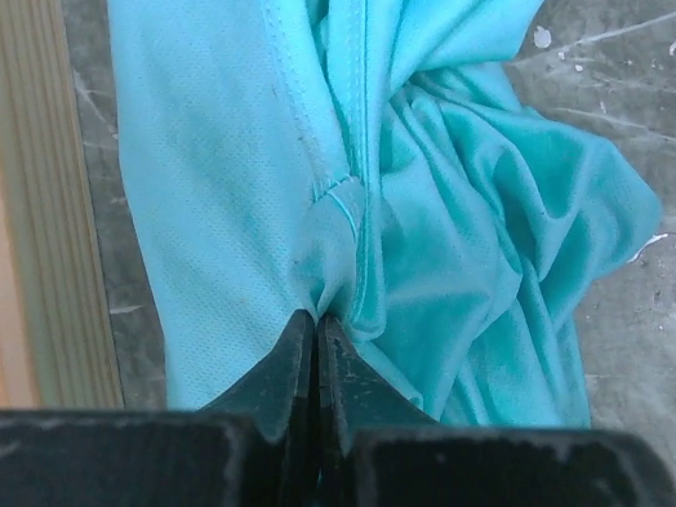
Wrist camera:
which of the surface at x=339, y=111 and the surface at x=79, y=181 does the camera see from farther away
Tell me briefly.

The more distant is the surface at x=79, y=181.

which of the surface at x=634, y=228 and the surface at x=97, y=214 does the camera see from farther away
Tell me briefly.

The more distant is the surface at x=97, y=214.

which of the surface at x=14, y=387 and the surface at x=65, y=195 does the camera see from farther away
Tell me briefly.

The more distant is the surface at x=65, y=195.

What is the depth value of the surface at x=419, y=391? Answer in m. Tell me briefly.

It's about 0.172 meters away.

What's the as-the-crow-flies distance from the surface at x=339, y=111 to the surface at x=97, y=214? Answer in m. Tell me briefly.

It's about 0.155 meters.

